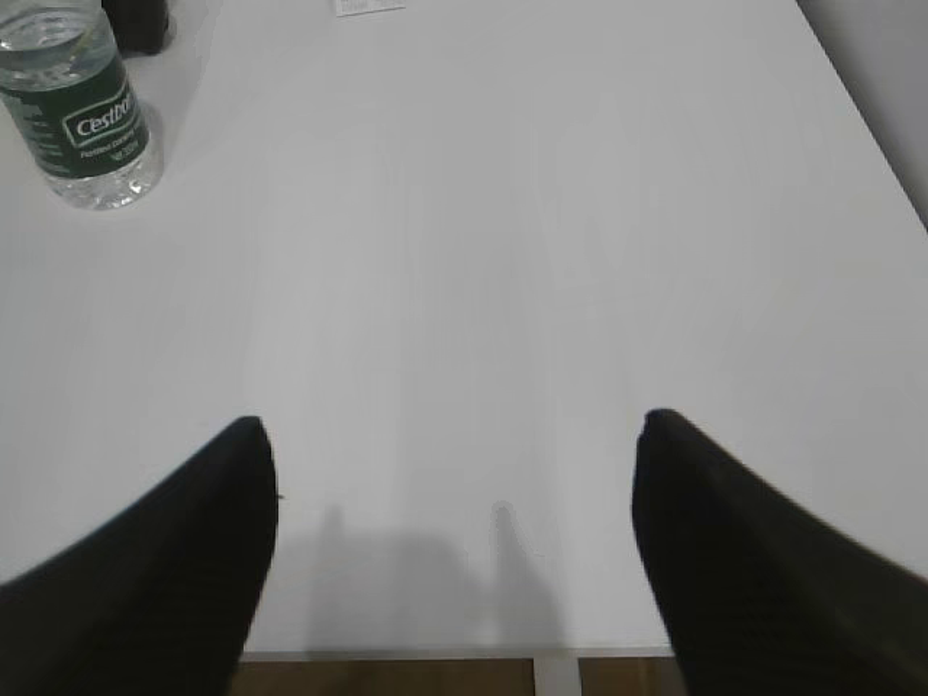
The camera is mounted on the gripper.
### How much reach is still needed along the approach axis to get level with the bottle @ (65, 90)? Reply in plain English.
Roughly 238 millimetres.

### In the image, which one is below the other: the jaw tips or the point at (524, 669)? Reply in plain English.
The point at (524, 669) appears below the jaw tips in the image.

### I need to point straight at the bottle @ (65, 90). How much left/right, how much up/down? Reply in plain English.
Just 171 millimetres left and 35 millimetres up.

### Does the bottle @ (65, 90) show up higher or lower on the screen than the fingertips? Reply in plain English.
In the camera image, the bottle @ (65, 90) appears higher than the fingertips.

